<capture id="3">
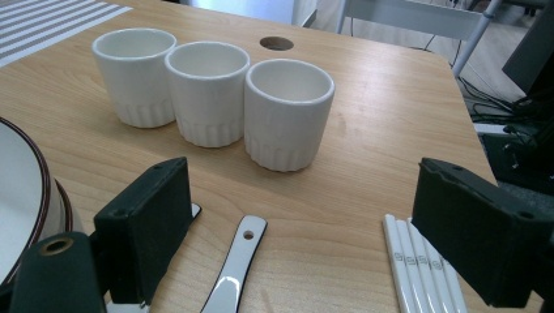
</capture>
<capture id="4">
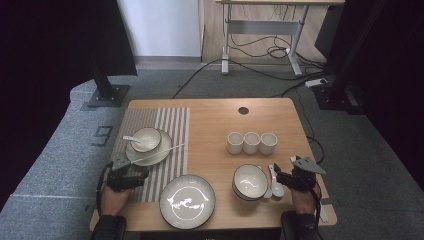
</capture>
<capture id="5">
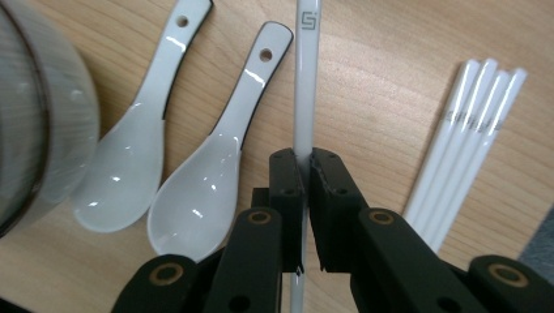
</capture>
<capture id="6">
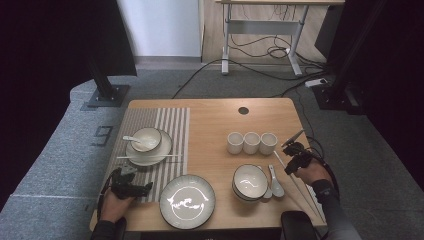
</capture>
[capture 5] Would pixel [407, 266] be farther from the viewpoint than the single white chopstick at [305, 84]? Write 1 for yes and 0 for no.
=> 0
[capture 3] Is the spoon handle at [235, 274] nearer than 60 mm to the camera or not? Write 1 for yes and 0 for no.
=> 0
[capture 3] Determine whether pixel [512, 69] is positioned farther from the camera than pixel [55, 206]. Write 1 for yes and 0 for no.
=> 1
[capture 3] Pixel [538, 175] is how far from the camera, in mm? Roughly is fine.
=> 1174 mm
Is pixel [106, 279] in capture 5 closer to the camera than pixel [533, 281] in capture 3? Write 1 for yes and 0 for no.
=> 0
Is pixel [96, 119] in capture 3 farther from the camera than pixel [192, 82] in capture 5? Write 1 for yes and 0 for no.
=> 1
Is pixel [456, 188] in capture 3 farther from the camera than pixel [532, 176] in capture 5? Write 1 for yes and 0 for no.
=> 0
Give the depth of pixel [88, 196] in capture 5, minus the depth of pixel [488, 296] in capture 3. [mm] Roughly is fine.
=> 81 mm
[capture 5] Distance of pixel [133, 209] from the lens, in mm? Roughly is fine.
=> 152 mm
